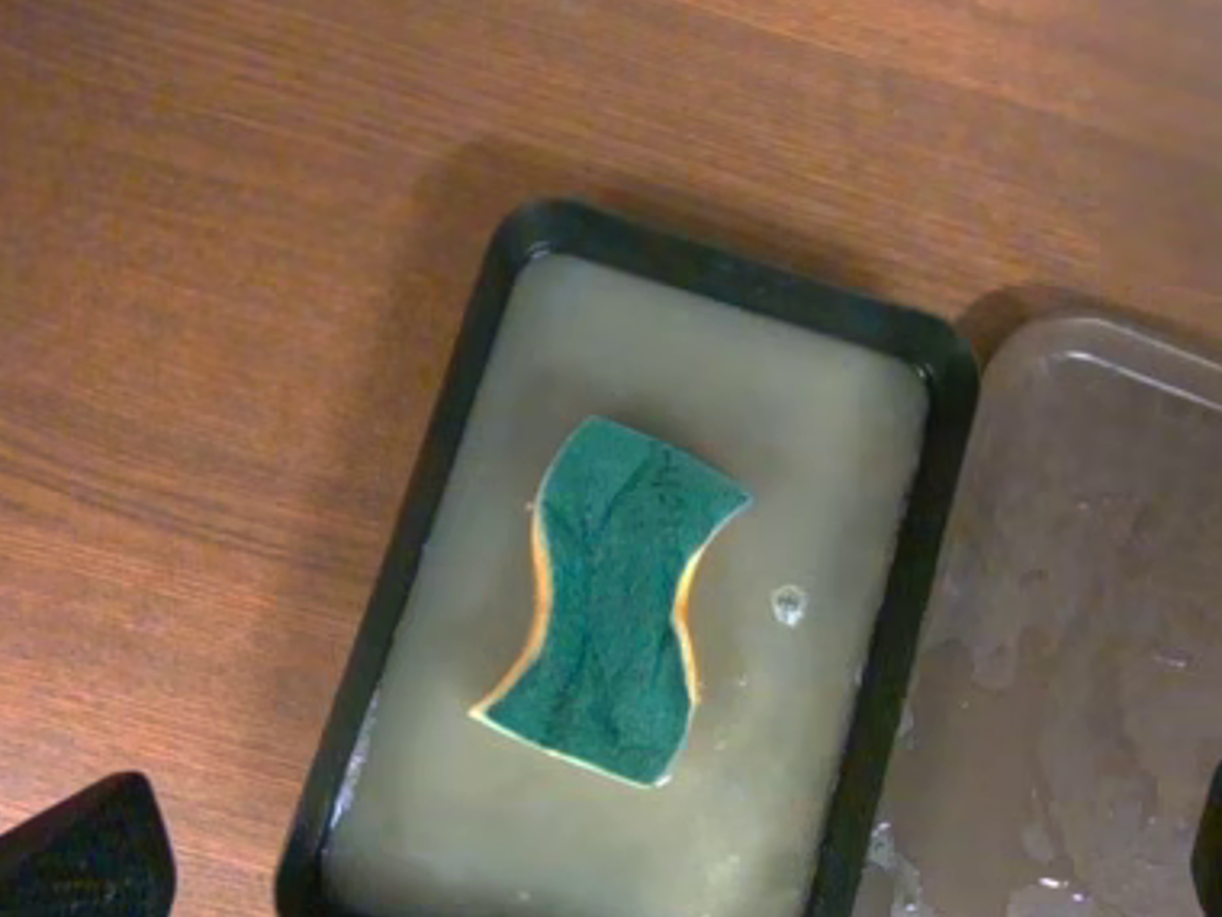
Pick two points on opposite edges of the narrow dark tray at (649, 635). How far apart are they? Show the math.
Actual size ≈ 19.3 cm
Edge pixels: (384, 567), (900, 701)
Size in pixels = sqrt((900 - 384)^2 + (701 - 567)^2) = 533 px
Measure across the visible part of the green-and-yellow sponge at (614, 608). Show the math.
Actual size ≈ 11.6 cm
Edge pixels: (570, 760), (664, 443)
Size in pixels = sqrt((664 - 570)^2 + (760 - 443)^2) = 331 px
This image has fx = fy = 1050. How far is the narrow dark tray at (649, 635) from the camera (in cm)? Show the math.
Depth = focal length * actual size / size in pixels = 1050 * 19.3 / 533 = 38.0 cm
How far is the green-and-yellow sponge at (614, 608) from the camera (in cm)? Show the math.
Depth = focal length * actual size / size in pixels = 1050 * 11.6 / 331 = 36.8 cm
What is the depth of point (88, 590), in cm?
37.4
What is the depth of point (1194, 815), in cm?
40.7
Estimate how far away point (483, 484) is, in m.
0.394
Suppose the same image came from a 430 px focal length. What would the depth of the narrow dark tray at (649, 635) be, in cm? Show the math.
Depth = focal length * actual size / size in pixels = 430 * 19.3 / 533 = 15.6 cm
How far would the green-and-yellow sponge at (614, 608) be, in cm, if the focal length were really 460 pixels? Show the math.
Depth = focal length * actual size / size in pixels = 460 * 11.6 / 331 = 16.1 cm
